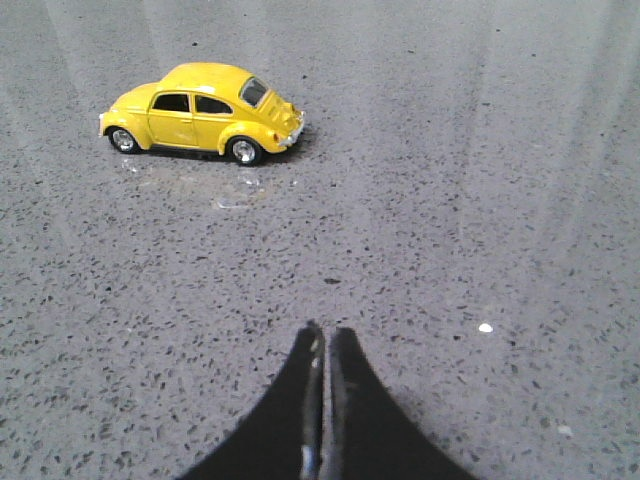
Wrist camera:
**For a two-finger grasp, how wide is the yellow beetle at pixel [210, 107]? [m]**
0.05 m

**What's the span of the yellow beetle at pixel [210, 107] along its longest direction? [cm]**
10 cm

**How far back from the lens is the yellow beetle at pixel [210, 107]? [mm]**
248 mm

